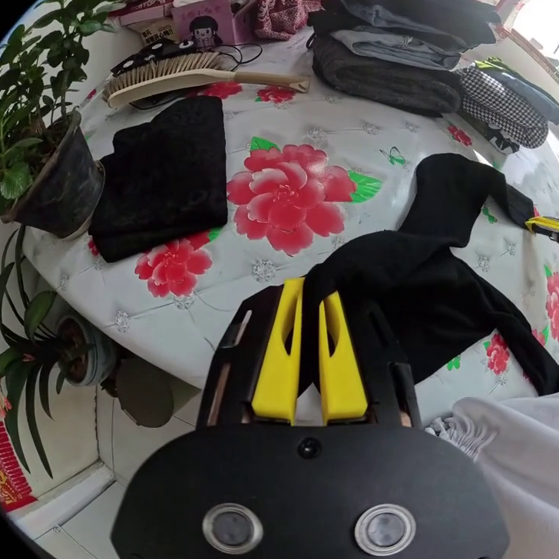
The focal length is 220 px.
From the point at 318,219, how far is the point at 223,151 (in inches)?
7.52

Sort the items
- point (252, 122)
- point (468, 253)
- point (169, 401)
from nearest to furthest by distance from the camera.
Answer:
1. point (468, 253)
2. point (252, 122)
3. point (169, 401)

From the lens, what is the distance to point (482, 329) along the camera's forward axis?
0.26 metres

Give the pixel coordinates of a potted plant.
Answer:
(43, 173)

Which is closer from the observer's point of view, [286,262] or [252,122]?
[286,262]

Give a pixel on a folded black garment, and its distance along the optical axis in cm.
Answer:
[161,173], 30.1 cm

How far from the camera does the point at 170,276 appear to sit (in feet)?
0.98

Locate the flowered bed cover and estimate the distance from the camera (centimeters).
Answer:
[373, 128], 35.3 centimeters

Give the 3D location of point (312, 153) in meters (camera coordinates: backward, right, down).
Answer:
(-0.337, 0.052, -0.221)

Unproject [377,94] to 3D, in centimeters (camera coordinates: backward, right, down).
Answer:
(-35.1, 20.6, -42.8)

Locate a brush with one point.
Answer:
(173, 71)

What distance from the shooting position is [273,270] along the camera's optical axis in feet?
0.98

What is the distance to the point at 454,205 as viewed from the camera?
1.007ft

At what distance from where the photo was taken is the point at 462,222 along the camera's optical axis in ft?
0.99

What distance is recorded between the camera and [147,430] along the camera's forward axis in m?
0.94

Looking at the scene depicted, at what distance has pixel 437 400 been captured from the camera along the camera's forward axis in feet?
0.80

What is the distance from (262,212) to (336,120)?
0.26 metres

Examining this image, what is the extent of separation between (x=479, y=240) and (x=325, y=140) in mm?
361

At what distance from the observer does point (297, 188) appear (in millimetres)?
323

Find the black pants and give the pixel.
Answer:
(419,274)

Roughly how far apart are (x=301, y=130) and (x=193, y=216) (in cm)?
25.5

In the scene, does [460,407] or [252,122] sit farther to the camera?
[252,122]
